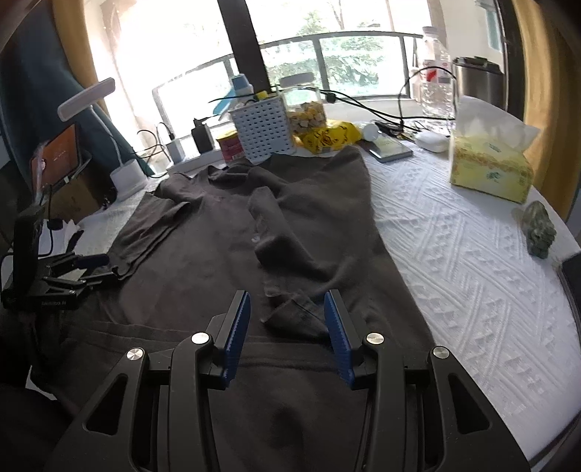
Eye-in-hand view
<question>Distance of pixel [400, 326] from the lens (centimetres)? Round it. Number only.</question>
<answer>14</answer>
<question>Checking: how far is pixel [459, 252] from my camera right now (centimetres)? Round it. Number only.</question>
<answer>17</answer>
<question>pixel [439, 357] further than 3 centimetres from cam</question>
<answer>yes</answer>
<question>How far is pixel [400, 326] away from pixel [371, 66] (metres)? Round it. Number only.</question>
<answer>2.15</answer>
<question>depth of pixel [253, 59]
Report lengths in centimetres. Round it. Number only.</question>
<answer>40</answer>
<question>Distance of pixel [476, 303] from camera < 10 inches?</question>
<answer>yes</answer>
